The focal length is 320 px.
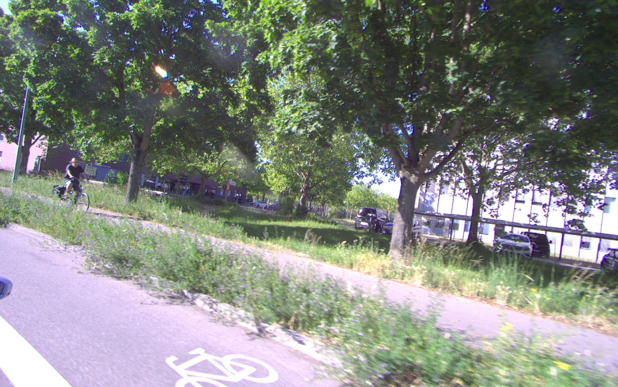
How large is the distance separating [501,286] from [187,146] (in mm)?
15336

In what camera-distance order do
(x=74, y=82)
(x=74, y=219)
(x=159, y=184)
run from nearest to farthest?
1. (x=74, y=219)
2. (x=74, y=82)
3. (x=159, y=184)

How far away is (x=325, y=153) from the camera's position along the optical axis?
70.7 feet

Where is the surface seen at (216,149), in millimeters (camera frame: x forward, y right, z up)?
(12176, -3616, 1932)

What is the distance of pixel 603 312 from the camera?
562 centimetres

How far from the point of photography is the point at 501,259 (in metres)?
15.8

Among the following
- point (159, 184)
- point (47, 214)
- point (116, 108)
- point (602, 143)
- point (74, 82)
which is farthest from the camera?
point (159, 184)

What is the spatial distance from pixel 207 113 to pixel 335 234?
10152 millimetres

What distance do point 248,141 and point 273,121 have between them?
6.40 m

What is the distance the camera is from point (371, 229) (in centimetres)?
2074

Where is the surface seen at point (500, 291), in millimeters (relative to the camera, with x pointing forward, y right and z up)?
(6052, 3630, -1631)

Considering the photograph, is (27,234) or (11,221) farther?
(11,221)

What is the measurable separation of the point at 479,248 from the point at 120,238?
1691 cm

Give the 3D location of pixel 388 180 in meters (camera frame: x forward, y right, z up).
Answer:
(24.10, 5.90, 1.59)

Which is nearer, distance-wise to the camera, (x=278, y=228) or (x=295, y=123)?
(x=295, y=123)

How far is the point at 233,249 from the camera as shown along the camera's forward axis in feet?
26.3

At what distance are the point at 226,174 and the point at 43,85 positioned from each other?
35580 millimetres

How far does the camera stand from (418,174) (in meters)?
8.16

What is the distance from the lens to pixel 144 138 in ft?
45.0

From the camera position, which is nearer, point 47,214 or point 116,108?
point 47,214

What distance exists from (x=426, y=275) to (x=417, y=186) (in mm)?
2413

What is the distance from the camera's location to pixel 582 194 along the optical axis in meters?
12.0

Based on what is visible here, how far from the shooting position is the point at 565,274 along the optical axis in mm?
13514
